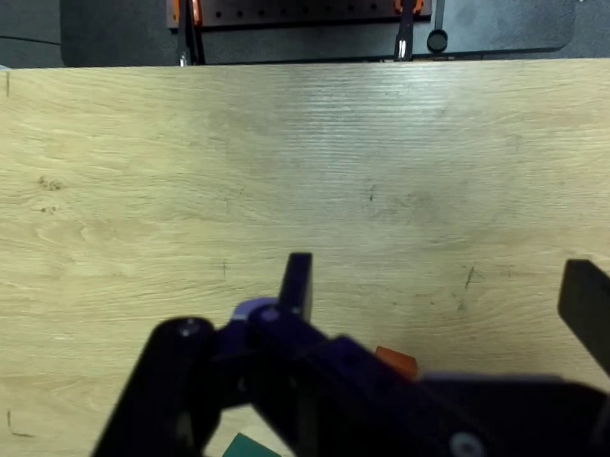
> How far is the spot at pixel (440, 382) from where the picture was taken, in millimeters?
99
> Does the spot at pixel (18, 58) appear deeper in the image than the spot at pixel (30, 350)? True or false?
true
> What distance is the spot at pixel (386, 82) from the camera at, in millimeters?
441
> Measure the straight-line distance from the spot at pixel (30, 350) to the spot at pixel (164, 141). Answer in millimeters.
270
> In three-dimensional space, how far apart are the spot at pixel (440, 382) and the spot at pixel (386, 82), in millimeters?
387
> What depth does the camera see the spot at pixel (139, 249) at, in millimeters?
496
